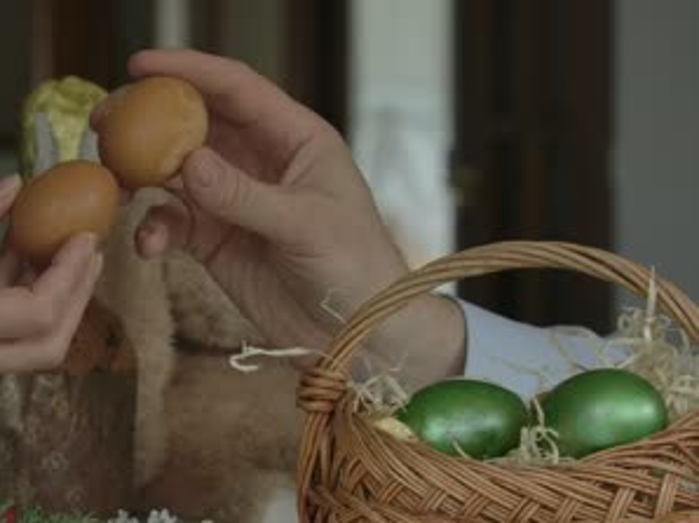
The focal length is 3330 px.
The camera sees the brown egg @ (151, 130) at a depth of 1.60 m.
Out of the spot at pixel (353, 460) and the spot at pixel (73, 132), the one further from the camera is the spot at pixel (73, 132).
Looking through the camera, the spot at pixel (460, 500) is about 1.34 m away.
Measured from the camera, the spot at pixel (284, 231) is 1.66 m away.
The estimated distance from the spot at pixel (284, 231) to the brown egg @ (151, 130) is 0.10 m.
